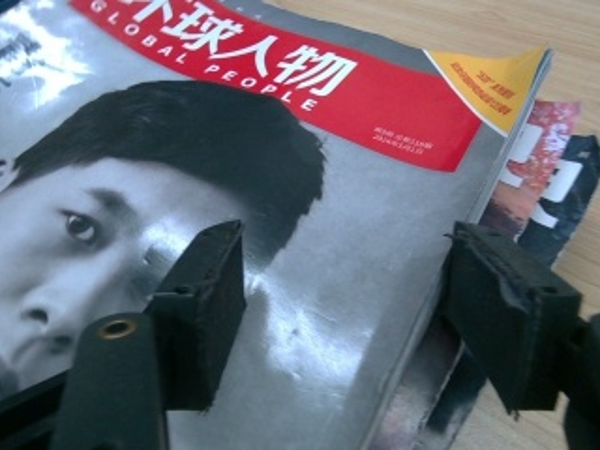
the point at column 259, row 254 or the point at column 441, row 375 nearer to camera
point at column 441, row 375
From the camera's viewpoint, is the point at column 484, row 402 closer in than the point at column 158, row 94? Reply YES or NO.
YES
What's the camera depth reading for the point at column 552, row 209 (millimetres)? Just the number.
129
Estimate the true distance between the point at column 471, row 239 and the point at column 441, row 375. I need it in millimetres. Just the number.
31
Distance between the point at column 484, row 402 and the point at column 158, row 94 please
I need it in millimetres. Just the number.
171
